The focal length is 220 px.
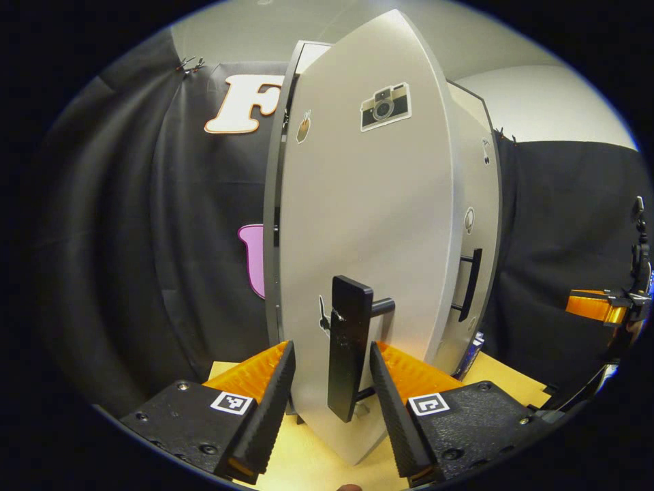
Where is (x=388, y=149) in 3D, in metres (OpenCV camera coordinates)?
(0.037, -0.067, 0.117)

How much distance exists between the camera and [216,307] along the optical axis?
0.554 metres

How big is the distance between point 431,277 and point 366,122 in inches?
4.88

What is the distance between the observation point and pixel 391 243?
122 millimetres

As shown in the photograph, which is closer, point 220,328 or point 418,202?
point 418,202

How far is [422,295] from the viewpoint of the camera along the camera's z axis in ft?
0.348

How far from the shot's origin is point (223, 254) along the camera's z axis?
0.543 m

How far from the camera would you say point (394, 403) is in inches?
2.59

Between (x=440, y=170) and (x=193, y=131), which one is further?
(x=193, y=131)

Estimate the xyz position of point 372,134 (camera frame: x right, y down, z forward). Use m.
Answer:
(0.029, -0.084, 0.127)

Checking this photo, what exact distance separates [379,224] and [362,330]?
7.2 cm

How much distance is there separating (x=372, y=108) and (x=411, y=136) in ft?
0.155

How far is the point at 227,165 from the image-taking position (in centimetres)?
50.2

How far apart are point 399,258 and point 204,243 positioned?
55.7 centimetres

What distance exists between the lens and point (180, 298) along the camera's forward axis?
518mm

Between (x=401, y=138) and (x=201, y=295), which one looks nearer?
(x=401, y=138)

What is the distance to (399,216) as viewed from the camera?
0.382ft

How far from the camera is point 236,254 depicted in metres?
0.553

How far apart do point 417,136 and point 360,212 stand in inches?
2.61

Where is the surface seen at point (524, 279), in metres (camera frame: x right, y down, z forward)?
(0.682, 0.131, 0.515)

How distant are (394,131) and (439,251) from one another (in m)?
0.085
